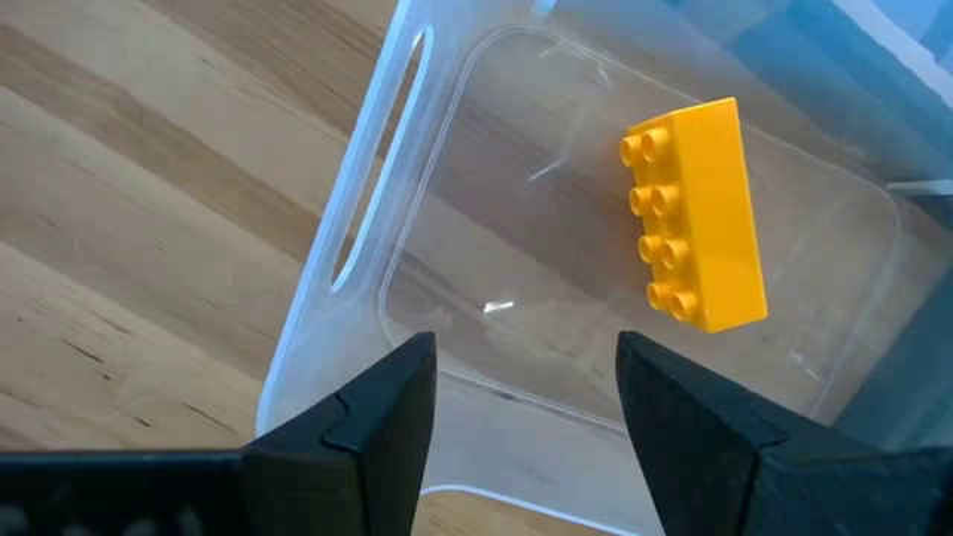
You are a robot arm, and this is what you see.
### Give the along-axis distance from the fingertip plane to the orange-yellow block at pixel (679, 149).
1.5 in.

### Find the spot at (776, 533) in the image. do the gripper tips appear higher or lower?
Higher.

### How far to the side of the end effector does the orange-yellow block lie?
1.7 in to the right.

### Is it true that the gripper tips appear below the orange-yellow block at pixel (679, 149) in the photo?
Yes.

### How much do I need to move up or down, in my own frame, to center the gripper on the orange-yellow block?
1.6 in up.

